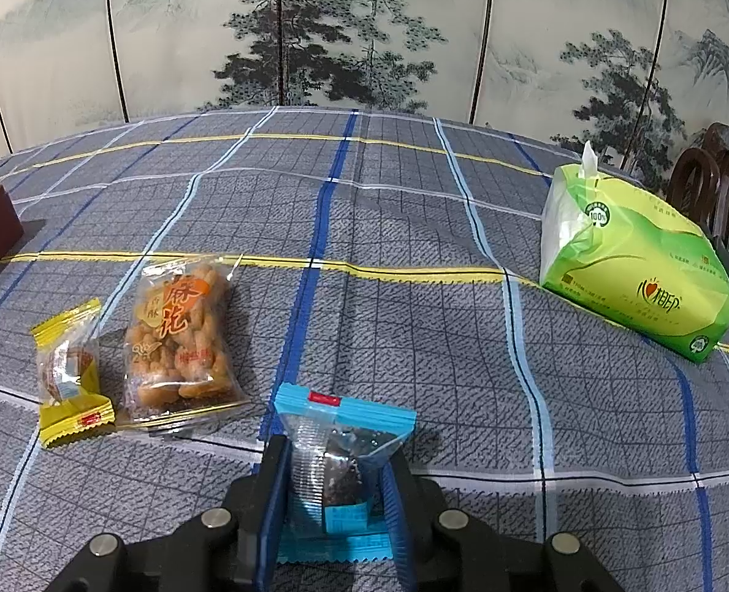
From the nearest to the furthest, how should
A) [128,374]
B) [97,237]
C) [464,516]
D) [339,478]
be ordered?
[464,516] → [339,478] → [128,374] → [97,237]

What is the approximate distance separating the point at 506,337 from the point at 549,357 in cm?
2.3

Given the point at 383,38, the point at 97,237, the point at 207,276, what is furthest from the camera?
the point at 383,38

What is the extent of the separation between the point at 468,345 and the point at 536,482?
0.07 meters

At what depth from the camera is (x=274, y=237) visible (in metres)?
0.22

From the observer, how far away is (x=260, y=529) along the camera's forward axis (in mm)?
67

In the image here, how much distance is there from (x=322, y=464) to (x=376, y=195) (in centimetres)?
20.6

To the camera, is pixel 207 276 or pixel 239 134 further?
pixel 239 134

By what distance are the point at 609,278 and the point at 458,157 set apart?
22.2cm

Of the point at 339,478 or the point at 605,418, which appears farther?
the point at 605,418

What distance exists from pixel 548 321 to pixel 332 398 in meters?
0.12

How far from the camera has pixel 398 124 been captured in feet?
1.36

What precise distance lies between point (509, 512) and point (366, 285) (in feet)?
0.40

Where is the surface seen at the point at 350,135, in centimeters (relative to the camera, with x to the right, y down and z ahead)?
(-1.2, -16.8, 36.7)

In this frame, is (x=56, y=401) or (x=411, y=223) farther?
(x=411, y=223)

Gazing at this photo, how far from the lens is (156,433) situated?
0.12m

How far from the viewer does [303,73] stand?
2.610ft

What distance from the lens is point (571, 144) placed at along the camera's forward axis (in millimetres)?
903

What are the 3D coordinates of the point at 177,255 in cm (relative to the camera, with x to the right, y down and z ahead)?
(-10.7, -2.6, 19.9)

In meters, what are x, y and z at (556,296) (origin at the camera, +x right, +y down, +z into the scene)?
(0.103, -0.003, 0.184)

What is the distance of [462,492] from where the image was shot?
0.367ft

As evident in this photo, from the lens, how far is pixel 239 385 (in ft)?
0.46

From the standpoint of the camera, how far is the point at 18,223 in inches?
8.51
